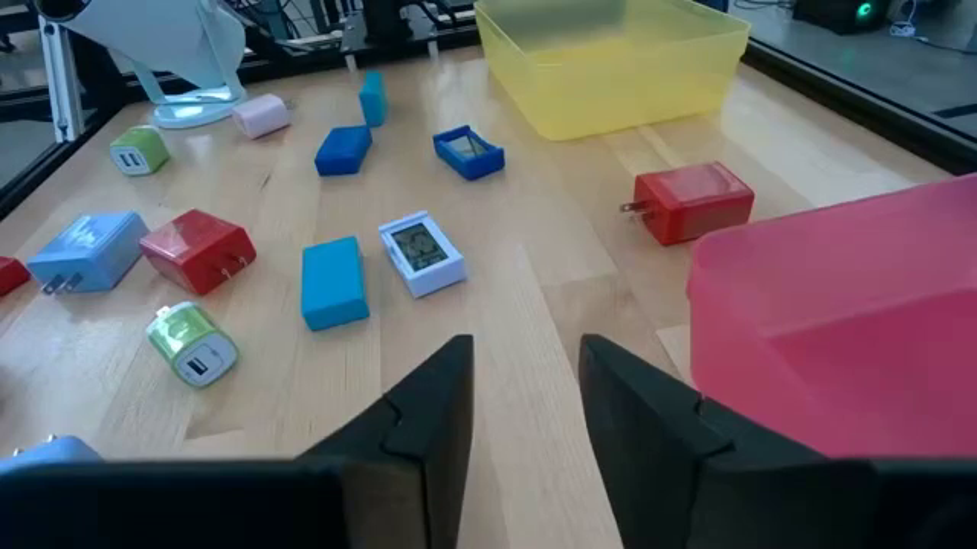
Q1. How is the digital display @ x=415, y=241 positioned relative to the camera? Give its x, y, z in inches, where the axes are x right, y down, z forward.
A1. (-1.7, -0.8, 12.2)

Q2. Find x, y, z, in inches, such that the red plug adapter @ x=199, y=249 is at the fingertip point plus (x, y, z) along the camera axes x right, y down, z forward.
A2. (-7.4, -1.3, 7.8)

